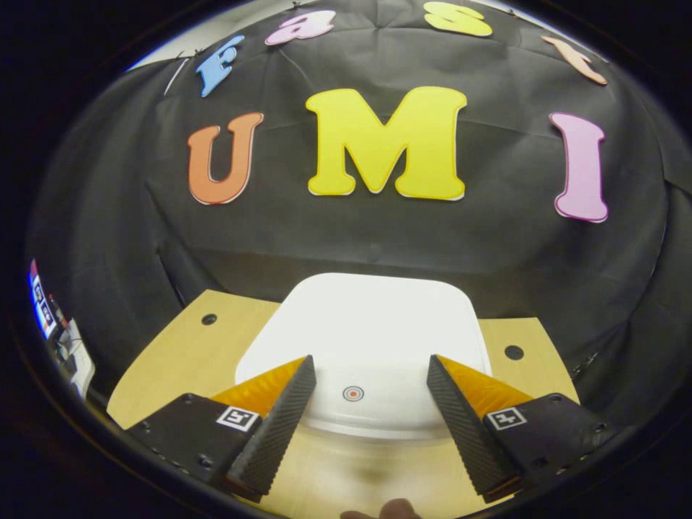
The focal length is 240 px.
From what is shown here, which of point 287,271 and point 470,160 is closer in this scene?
point 470,160

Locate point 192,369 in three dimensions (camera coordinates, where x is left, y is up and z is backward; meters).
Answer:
(0.363, -0.269, -0.399)

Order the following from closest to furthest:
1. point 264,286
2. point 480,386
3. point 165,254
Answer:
1. point 480,386
2. point 264,286
3. point 165,254

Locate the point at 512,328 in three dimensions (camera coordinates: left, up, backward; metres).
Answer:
(-0.407, -0.182, -0.451)

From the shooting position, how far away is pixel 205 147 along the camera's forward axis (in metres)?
0.520

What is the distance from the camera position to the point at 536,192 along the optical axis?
351mm

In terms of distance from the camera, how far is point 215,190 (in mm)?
569

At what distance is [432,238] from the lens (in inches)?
18.46

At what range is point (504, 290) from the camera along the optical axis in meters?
0.463

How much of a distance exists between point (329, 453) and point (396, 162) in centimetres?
59.1

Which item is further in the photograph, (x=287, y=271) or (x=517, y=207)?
(x=287, y=271)

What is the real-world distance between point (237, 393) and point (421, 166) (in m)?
0.475

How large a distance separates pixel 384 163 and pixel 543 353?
587 mm

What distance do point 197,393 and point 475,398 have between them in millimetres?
513

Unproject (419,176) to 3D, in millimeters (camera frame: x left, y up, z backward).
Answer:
(-139, 188, -425)

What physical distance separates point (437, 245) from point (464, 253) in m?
0.062

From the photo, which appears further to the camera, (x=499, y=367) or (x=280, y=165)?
(x=280, y=165)

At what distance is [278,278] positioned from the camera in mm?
630

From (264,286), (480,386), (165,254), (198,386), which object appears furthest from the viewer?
(165,254)

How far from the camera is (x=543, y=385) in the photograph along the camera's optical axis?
27.5 centimetres

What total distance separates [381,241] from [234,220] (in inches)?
15.67

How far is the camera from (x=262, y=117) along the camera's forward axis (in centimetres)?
45.4

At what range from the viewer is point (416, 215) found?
46.0 centimetres
